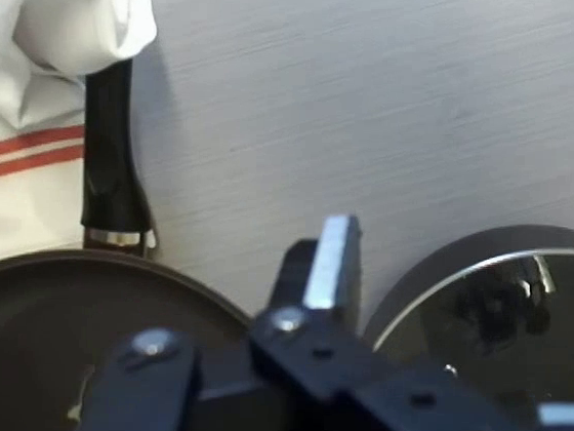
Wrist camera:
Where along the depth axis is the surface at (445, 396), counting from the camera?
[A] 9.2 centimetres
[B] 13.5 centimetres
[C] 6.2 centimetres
A

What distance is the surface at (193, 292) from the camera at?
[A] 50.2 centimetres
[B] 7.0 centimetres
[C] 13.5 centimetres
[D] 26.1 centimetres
A

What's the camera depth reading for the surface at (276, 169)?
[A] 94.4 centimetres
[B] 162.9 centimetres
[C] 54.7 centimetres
C

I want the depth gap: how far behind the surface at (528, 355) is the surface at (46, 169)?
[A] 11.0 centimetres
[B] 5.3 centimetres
A

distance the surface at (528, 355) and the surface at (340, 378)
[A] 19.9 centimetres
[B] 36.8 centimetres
B

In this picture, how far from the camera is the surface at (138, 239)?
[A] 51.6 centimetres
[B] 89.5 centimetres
A

